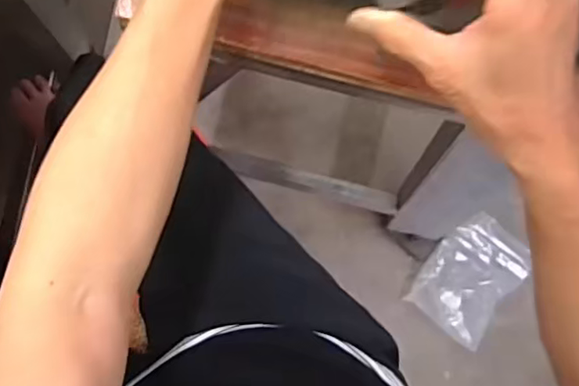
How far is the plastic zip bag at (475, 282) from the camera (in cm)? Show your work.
Edges: (506, 231), (436, 326)
Physical size ≈ 21.9 cm
Size in pixels = √((506 - 436)² + (326 - 231)²) = 118 px
Focal length ≈ 600 px
Depth = focal length · physical size / size in pixels = 600 · 21.9 / 118 = 111.4 cm
